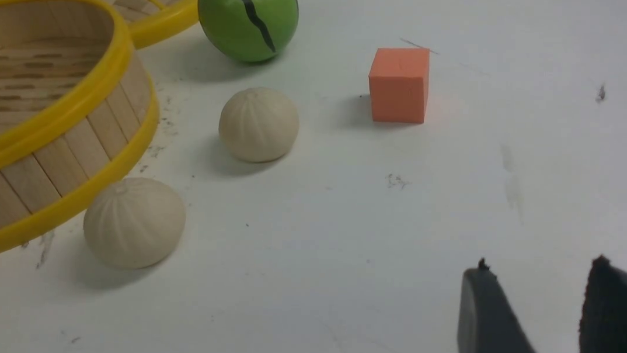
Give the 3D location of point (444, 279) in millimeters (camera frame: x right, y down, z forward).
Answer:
(63, 50, 253)

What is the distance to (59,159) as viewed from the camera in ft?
1.00

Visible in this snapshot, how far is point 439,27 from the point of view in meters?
0.42

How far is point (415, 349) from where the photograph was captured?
23.1 cm

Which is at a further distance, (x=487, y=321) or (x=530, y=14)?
(x=530, y=14)

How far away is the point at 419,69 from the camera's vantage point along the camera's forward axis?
0.31m

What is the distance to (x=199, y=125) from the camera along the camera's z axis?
374mm

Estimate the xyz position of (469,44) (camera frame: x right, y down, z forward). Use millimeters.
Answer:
(116, -98, 393)

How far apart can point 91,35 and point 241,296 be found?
9.86 inches

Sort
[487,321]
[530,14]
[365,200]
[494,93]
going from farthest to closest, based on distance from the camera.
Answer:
[530,14] → [494,93] → [365,200] → [487,321]

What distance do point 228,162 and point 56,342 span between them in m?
0.14

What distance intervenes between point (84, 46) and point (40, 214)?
0.15 m

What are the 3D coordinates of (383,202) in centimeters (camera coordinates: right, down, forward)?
(3.9, 1.5, 29.5)

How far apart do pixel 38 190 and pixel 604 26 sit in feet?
1.29

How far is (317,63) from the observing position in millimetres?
406

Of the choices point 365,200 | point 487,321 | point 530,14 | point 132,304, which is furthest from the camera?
point 530,14

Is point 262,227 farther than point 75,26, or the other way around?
point 75,26

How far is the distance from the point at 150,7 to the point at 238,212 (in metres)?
0.25

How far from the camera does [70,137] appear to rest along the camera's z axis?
1.006 ft

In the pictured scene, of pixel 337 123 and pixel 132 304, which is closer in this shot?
pixel 132 304

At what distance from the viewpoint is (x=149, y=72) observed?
0.43 metres

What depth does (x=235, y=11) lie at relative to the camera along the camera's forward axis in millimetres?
361

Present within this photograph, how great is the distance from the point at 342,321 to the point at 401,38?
0.817 feet
